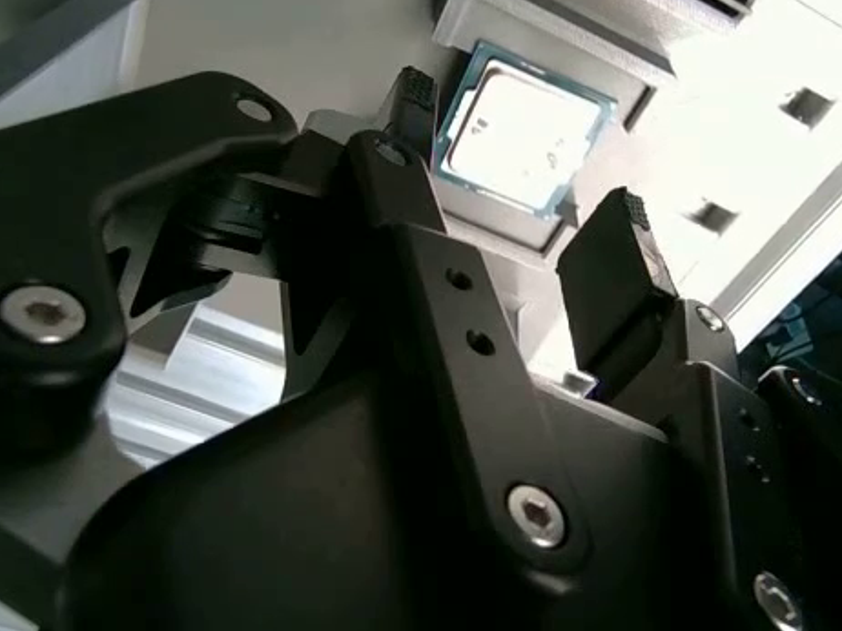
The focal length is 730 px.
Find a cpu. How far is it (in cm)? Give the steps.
Position in the image: (523, 132)
Opposite edges: (450, 103), (583, 164)
Size in the image = sqrt((583 - 450)^2 + (164 - 103)^2) = 146 px
Physical size: about 3.7 cm
Depth = focal length * physical size / size in the image = 730 * 3.7 / 146 = 18.5 cm
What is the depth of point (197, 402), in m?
0.281
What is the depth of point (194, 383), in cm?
27.4
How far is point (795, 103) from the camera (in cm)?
19.6
